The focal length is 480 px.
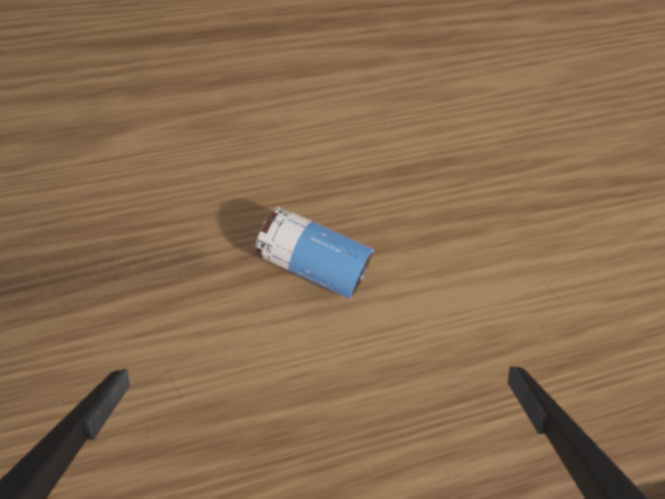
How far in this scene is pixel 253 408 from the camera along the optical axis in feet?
0.687

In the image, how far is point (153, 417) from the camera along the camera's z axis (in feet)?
0.678

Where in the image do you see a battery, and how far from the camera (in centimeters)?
(314, 252), 21.6 centimeters

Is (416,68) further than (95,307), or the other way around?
(416,68)

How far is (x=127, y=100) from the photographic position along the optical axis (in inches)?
11.06

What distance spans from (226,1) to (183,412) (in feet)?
0.842

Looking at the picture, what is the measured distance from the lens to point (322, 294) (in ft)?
0.767

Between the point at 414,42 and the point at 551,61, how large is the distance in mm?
89

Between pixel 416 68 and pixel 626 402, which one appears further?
pixel 416 68

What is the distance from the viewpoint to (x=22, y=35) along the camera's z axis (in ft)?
0.981

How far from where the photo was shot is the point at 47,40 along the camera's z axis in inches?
11.73

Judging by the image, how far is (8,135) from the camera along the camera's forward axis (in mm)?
267

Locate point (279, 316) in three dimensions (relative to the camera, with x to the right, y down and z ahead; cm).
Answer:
(-2.5, 3.3, 22.8)

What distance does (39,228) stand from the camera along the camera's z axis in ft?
0.800

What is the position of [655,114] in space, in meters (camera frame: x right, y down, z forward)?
(0.199, -0.083, 0.292)

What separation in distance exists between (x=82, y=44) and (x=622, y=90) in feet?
1.097

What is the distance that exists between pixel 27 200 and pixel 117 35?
0.120 metres
